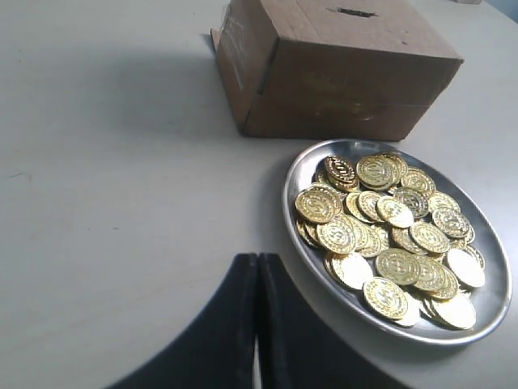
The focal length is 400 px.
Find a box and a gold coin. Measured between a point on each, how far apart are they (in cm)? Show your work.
Box: at (313, 69), depth ≈ 33.8 cm
Gold coin: at (385, 297), depth ≈ 28.8 cm
Difference in the image plane ≈ 18.3 cm
Depth difference = 33.8 - 28.8 = 5.0 cm
Total distance = √(difference in the image plane² + depth difference²) = √(18.3² + 5.0²) = 19.0 cm
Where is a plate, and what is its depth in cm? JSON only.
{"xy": [491, 299], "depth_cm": 31.3}
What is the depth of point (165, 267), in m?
0.266
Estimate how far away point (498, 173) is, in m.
0.457
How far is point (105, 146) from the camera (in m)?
0.325
